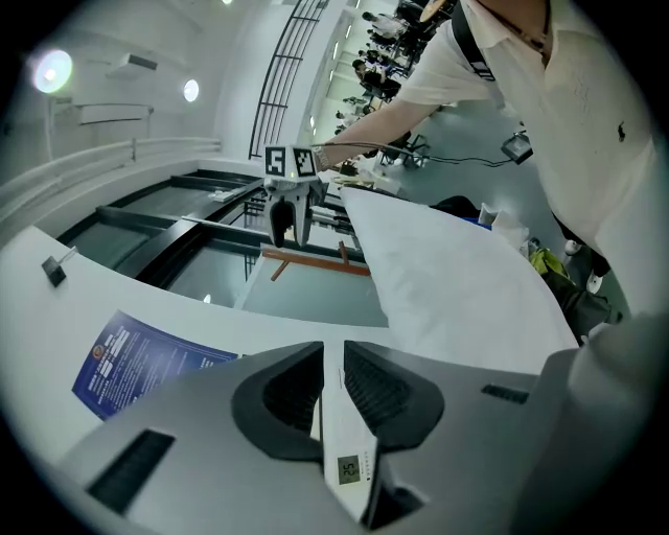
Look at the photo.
Input: Looking from the camera, how much further away is pixel <236, 158> than pixel <350, 305>? Give it in centimeters. A rough figure will do.
Output: Close to 169cm.
Input: How far would I have to move to get from pixel <350, 305> to pixel <236, 158> in a straight line? Give it in centimeters. A rough figure will do.
Output: Around 384cm.
Input: How far does the camera sit from pixel <226, 236>? Give it in centimeters. A rough figure will do.
Output: It's about 125cm away.
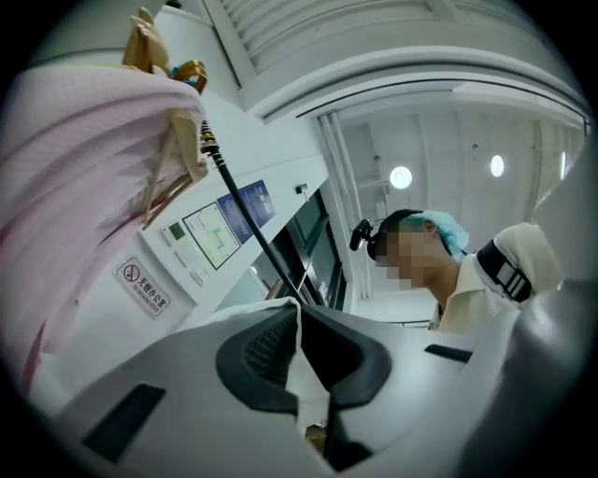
Input: Looking from the camera, how much further away is pixel <336, 204> than pixel <296, 266>? Give it in centimeters. A rough figure will do.
Output: Close to 129cm.
Input: How far would I have to move to get from the rail at pixel <261, 236> to pixel <218, 288> in a straight line? Give it in centimeters. A rough figure will do.
Output: Around 44cm.
Input: How far does the camera sit from the rail at pixel <261, 236>? Give it in centimeters. A rough figure will do.
Output: It's about 43cm away.
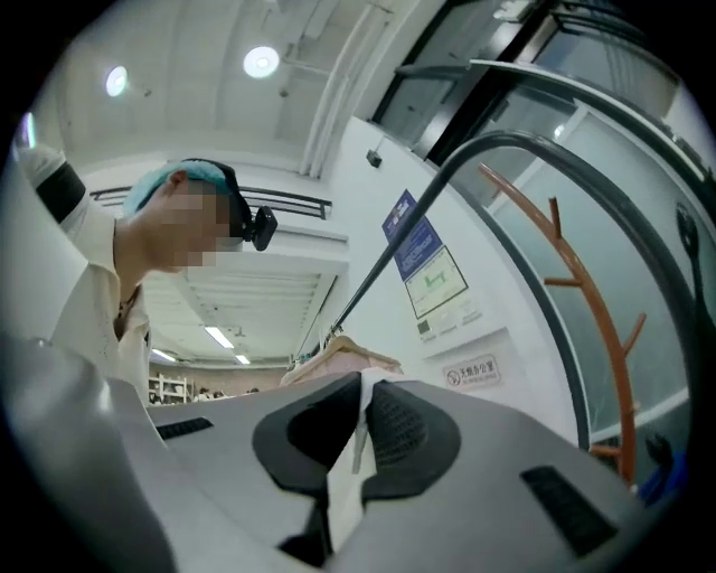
Input: How far would I have to move to get from pixel <420, 143> to pixel <429, 368> in a straight line? Give it in centimeters. A rough figure will do.
Output: Around 157cm.
Input: How far does the camera sit from pixel <260, 337>? Give it in centimeters. A rough figure will do.
Output: It's about 368cm away.
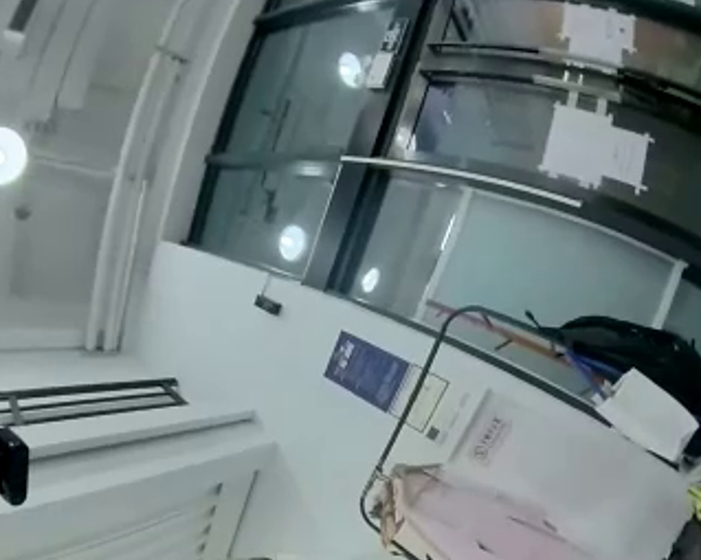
Input: How far would I have to move to get from pixel <117, 438> to pixel <205, 240> in a straight line? Give it in centimeters. A rough figure will do.
Output: Around 246cm.
Input: How far does the camera sit from pixel <328, 308>? Give it in centimeters. A rough figure will do.
Output: It's about 200cm away.
